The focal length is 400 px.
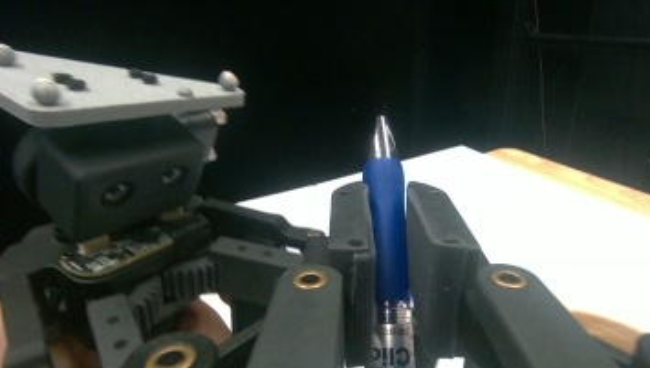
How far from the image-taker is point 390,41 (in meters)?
1.114

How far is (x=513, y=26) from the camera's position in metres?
1.261

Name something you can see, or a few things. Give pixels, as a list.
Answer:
- blue pen (387,222)

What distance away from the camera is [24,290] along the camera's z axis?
11.7 cm

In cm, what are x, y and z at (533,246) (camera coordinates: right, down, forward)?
(19.2, 5.7, 35.4)

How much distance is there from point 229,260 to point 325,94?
926mm

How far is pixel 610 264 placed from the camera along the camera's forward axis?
32.1 cm

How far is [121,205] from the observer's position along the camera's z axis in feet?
0.437

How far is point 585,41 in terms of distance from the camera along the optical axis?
3.672ft

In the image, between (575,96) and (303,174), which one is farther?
(575,96)

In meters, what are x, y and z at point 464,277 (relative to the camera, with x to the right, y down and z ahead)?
(0.026, 0.017, 0.072)

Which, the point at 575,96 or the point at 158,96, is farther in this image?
the point at 575,96

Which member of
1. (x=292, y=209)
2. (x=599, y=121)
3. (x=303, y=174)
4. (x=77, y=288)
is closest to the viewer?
(x=77, y=288)

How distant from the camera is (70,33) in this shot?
71.4 cm

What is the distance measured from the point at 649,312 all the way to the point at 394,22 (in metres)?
0.998

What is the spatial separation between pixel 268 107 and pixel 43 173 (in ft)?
2.788

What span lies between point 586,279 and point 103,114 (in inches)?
13.66

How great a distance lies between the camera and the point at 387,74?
1.134 m
